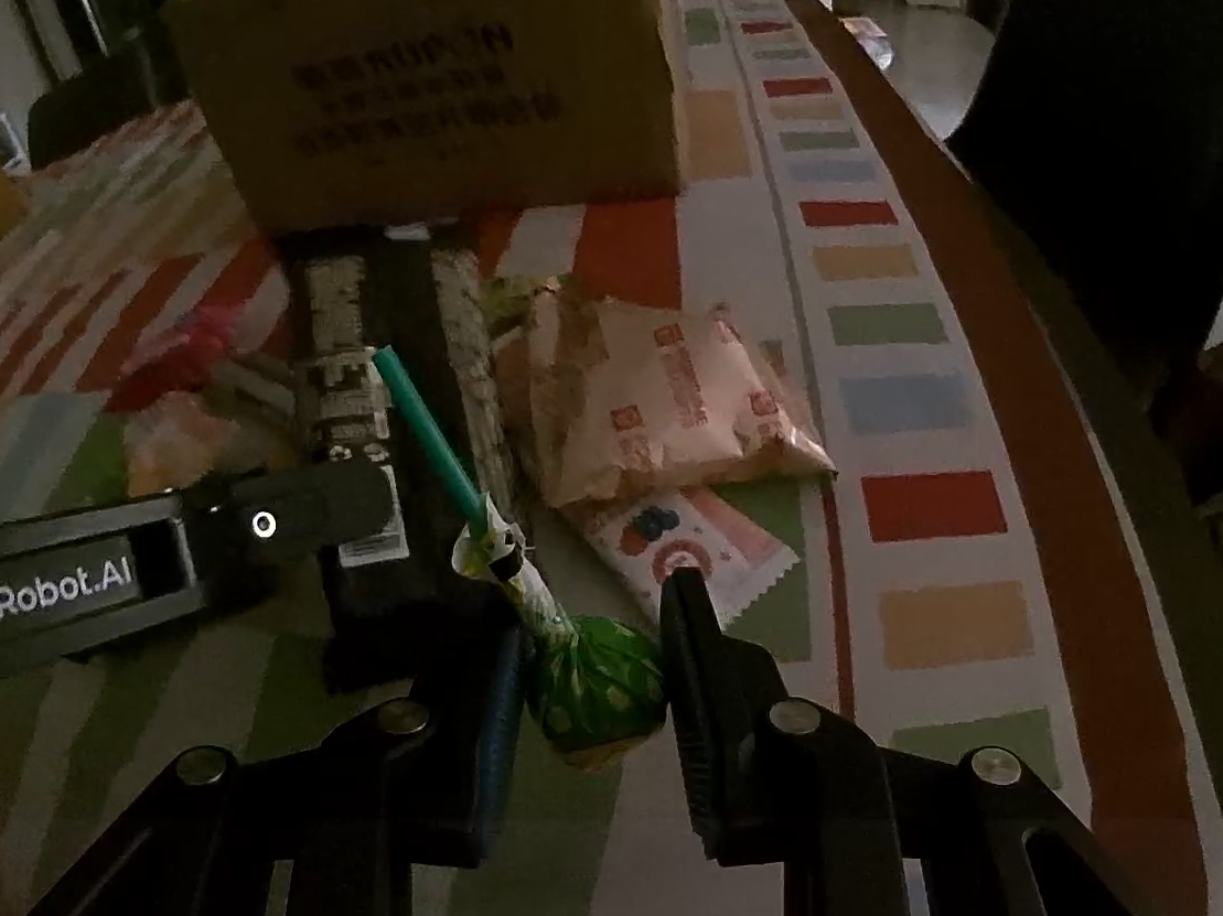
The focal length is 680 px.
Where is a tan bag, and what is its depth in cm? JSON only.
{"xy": [663, 397], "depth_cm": 16.8}
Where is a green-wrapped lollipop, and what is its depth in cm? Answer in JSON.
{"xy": [597, 678], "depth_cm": 9.5}
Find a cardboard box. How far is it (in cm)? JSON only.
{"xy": [453, 66], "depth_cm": 25.6}
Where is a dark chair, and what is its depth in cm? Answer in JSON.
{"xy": [1137, 110], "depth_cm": 41.9}
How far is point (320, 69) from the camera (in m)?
0.260
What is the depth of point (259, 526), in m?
0.117
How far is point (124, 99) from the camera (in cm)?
76.3
